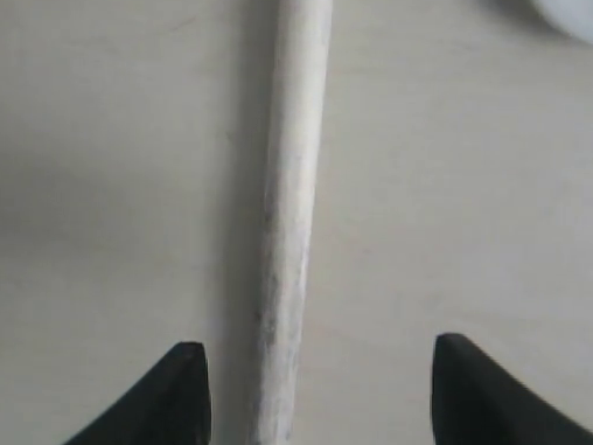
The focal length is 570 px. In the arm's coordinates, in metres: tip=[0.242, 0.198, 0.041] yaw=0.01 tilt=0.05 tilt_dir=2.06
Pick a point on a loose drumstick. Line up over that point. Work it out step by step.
Loose drumstick: pixel (284, 233)
Spot straight below the gripper: (318, 276)
Error right in the picture ≈ -0.011 m
Error up in the picture ≈ 0.013 m
Picture right, in the arm's axes = (cos(yaw), sin(yaw)) = (cos(0.01), sin(0.01)) = (1.000, 0.010)
Picture up, in the arm's axes = (-sin(yaw), cos(yaw)) = (-0.010, 1.000)
Move = error right · picture right + error up · picture up = -0.011 · (1.000, 0.010) + 0.013 · (-0.010, 1.000) = (-0.011, 0.013) m
Goal = tip + move = (0.242, 0.198) + (-0.011, 0.013) = (0.231, 0.211) m
Length of the move = √((-0.011)² + 0.013²) = 0.017 m
Lined up before moving (within 0.02 m)? 0.017 < 0.02, so yes
